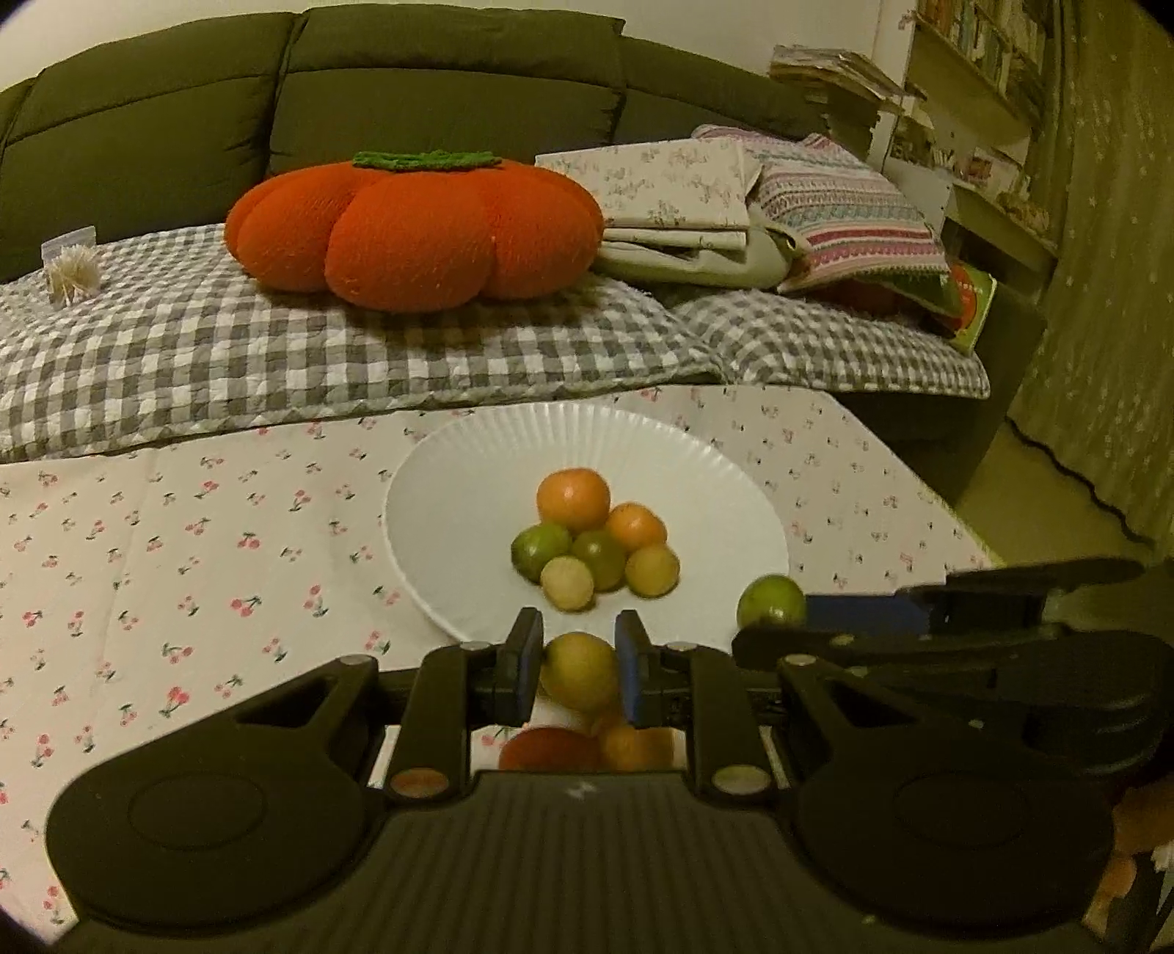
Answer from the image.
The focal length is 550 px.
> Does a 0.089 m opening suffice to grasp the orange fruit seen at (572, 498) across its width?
Yes.
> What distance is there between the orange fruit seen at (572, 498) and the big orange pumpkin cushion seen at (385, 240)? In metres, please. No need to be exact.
0.23 m.
